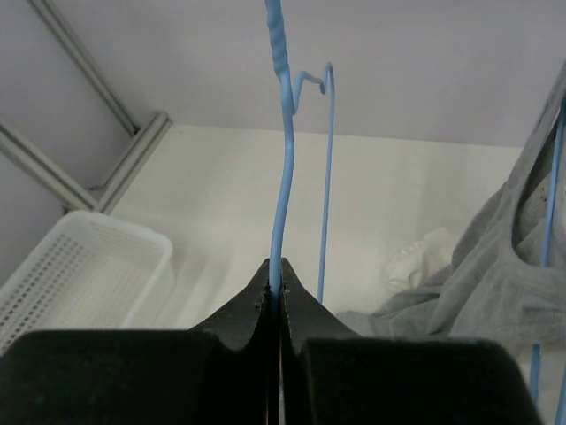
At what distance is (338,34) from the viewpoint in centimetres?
56.7

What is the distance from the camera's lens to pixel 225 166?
2.535 feet

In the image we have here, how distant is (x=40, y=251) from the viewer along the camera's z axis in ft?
1.981

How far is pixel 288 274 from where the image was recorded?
0.126 m

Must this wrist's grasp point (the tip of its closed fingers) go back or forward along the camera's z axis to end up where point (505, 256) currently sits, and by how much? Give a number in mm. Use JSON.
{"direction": "forward", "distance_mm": 120}

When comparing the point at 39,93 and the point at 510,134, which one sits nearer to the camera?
the point at 510,134

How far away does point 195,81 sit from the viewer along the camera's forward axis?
0.752 meters

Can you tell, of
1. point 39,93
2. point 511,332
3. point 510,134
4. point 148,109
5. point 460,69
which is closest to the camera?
point 511,332

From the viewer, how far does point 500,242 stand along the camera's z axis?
30.1cm

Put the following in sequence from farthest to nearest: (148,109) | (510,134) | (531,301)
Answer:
1. (148,109)
2. (510,134)
3. (531,301)

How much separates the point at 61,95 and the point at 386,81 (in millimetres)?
693

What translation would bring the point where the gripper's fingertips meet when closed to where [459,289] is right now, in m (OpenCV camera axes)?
(0.195, 0.059, 0.223)

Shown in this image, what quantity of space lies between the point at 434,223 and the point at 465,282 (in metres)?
0.243

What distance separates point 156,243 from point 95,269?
0.686 ft

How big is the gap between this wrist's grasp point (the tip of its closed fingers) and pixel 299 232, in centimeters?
48.7

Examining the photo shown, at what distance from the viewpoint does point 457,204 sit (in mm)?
599

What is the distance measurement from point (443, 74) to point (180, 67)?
0.518 metres

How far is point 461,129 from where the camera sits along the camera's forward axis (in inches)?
25.51

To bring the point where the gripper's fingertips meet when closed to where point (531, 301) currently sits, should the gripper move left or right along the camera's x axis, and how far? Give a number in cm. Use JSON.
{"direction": "right", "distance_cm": 14.0}

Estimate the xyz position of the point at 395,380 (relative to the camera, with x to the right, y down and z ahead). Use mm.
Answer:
(10, 15, 31)

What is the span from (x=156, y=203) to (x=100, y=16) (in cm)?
38.9

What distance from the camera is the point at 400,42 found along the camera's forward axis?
0.548 m

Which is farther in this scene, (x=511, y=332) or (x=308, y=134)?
(x=308, y=134)

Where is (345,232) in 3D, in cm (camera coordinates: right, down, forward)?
(11.0, 3.0, 61.4)

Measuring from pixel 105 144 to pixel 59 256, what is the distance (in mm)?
369

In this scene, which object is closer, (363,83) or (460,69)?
(460,69)

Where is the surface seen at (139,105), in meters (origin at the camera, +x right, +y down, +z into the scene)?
(-0.370, -0.282, 0.886)
